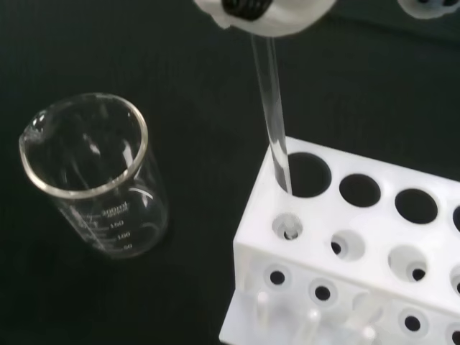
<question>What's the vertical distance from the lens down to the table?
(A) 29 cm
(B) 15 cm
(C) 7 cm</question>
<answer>(A) 29 cm</answer>
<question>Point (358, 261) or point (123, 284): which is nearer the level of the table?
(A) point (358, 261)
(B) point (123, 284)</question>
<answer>(B) point (123, 284)</answer>
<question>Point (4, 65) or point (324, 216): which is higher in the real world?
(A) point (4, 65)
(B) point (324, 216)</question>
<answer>(B) point (324, 216)</answer>
